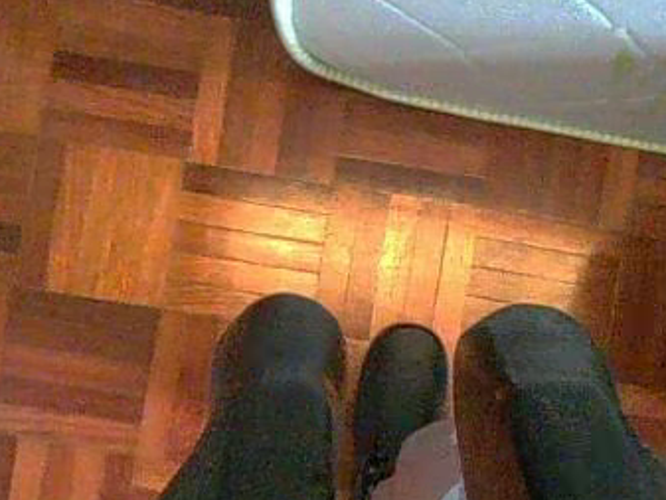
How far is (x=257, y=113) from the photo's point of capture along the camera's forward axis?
667 mm

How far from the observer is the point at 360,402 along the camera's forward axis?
0.637m

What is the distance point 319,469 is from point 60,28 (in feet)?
2.237

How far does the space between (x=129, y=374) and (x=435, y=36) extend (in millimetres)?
361

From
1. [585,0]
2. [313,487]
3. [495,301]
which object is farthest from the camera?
[495,301]

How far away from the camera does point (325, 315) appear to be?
0.101m

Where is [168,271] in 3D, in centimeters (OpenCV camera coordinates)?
(-13.6, 1.9, 66.1)

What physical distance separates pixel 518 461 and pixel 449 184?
0.599 meters

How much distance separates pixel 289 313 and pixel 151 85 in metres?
0.612

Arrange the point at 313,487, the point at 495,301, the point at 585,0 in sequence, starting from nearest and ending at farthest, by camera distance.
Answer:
the point at 313,487 → the point at 585,0 → the point at 495,301

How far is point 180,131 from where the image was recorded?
0.669 metres

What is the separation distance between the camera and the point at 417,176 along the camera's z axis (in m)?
0.662

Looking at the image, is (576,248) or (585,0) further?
(576,248)

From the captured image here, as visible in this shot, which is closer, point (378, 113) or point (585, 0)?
point (585, 0)

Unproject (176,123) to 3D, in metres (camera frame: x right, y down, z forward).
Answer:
(-0.129, -0.103, 0.669)

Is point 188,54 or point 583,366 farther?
point 188,54

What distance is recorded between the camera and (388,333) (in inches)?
25.43

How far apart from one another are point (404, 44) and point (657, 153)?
0.262m

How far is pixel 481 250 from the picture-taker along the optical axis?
2.158 feet

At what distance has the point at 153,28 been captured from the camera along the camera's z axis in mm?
675

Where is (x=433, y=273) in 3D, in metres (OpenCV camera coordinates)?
(0.082, 0.021, 0.657)

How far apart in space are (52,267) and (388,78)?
314 mm

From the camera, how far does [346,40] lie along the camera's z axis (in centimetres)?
55.5
